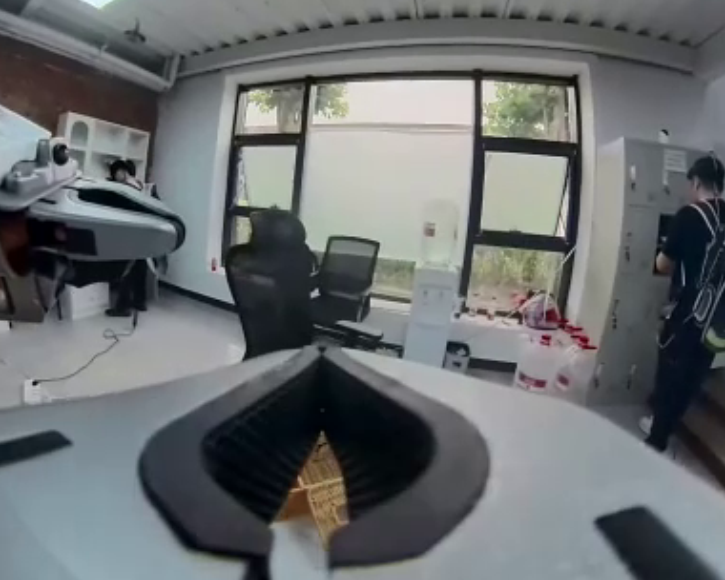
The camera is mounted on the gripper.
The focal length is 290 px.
In this image, is point (75, 212) over 0.3ft away from the camera?
yes
Checking: how far is point (329, 277) from my camera right now?
8.1ft
What depth would a depth sensor at the camera report for point (426, 117)?
7.9ft
Estimate the distance between the camera and point (517, 126).
7.4ft
So how far is point (495, 178) from point (75, 212)?
9.3ft
